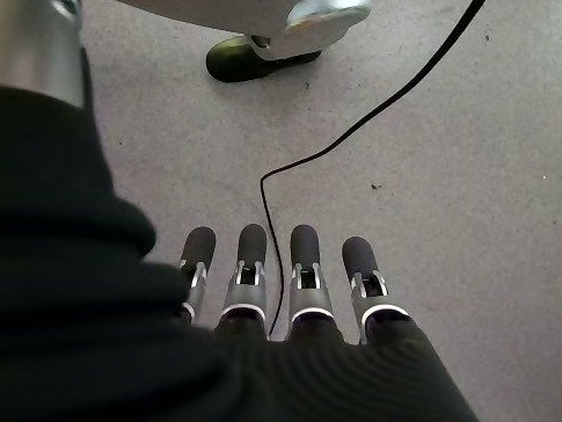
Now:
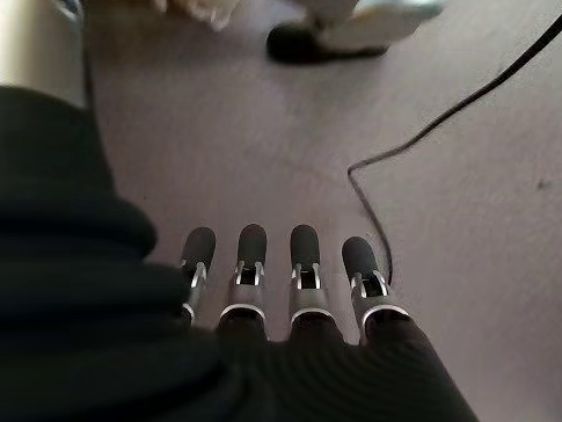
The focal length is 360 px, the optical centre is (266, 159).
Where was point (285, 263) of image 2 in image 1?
hidden
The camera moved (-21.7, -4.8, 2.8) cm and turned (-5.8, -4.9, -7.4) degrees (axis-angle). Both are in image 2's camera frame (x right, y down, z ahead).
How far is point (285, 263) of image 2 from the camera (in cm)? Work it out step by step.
Match in image 1: hidden, so can't triangulate
Estimated depth ≈ 74.1 cm
